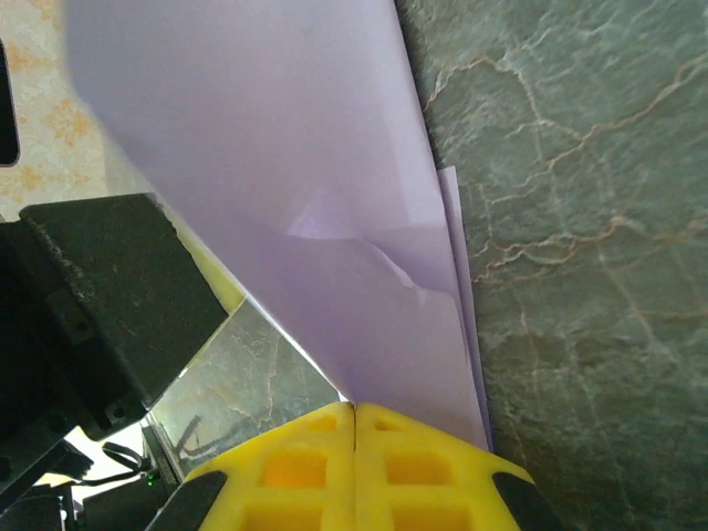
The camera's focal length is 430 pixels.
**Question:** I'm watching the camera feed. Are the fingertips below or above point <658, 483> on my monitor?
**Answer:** above

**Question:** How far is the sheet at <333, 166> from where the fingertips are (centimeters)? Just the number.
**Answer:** 6.0

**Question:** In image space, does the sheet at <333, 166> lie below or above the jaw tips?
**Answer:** above

